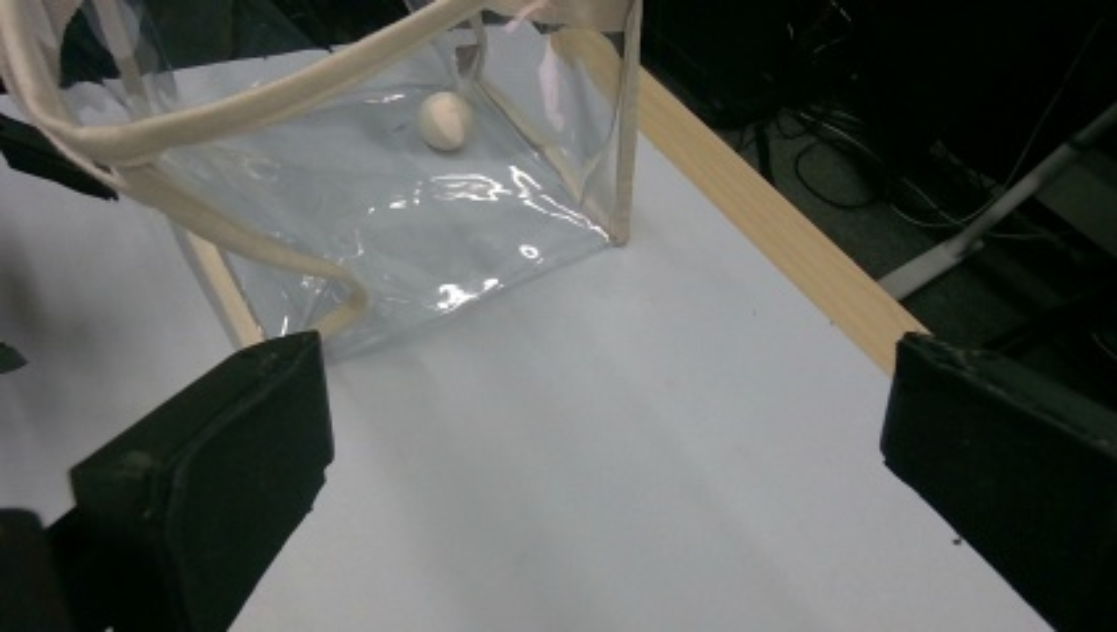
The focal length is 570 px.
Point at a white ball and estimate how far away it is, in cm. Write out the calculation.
Location: (443, 111)
Edge pixels: (445, 93), (445, 148)
Apparent size = 148 - 93 = 55 px
Actual size: about 4.2 cm
Distance = focal length * actual size / apparent size = 570 * 4.2 / 55 = 43.5 cm
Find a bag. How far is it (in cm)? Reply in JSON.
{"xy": [388, 151], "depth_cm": 41.0}
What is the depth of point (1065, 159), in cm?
122.9
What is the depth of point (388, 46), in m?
0.17
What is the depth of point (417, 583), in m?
0.26
